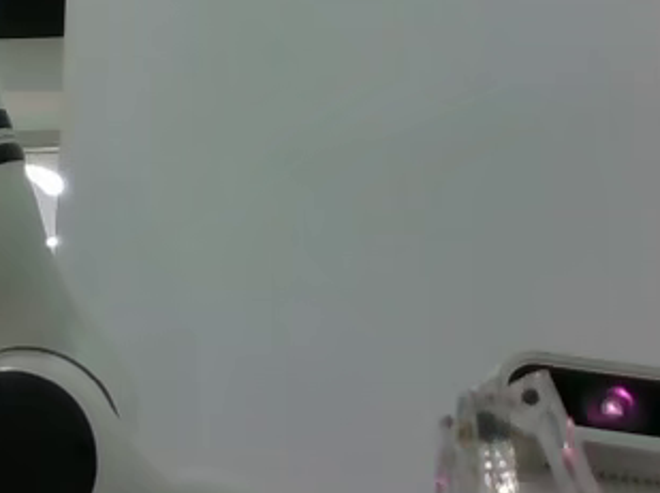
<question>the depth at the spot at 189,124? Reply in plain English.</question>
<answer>About 80.6cm.</answer>
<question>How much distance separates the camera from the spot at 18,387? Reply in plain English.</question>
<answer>Approximately 39.3cm.</answer>
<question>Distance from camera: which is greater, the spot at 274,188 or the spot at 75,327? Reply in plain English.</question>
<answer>I think the spot at 274,188.</answer>
